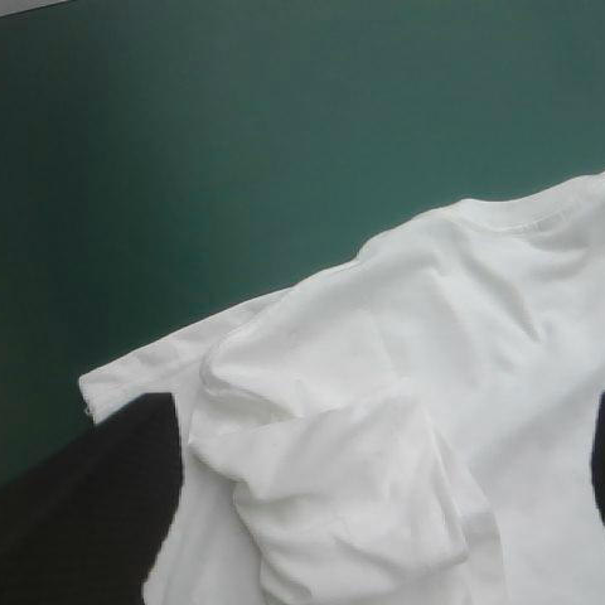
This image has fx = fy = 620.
Tell me which way, left or right, the TCP should go for the T-shirt @ <475, 330>.
Pretty sure it's right.

